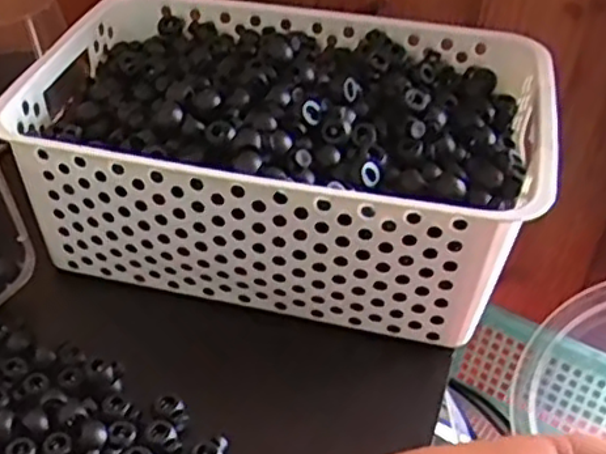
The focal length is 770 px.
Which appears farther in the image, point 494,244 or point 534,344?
point 534,344

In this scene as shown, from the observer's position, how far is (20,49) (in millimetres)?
656

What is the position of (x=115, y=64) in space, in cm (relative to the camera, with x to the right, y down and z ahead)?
(-13.1, -11.4, 53.9)

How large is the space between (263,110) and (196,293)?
0.120 metres

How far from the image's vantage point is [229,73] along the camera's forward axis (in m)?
0.485

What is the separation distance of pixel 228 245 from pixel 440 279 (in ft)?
0.383

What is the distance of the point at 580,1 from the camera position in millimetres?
701

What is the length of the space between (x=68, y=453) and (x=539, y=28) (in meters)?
0.570

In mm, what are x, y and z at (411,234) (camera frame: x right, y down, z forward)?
(55, 4, 400)

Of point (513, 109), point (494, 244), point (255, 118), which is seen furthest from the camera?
point (513, 109)

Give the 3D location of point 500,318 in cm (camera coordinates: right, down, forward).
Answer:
(18.8, 8.8, 75.4)

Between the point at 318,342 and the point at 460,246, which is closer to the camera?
the point at 460,246

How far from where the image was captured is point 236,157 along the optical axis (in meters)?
0.408

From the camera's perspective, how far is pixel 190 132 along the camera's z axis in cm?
43.6

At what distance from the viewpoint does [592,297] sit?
2.350 feet

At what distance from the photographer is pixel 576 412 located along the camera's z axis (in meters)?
0.740

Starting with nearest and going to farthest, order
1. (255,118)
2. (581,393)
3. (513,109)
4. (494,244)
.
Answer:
(494,244) < (255,118) < (513,109) < (581,393)

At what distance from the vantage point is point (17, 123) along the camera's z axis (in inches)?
17.87

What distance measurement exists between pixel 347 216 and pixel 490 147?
12.9 cm

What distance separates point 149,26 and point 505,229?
12.41 inches

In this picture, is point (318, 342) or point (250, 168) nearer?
point (250, 168)

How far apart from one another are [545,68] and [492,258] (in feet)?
0.551

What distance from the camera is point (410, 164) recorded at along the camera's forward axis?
445 mm
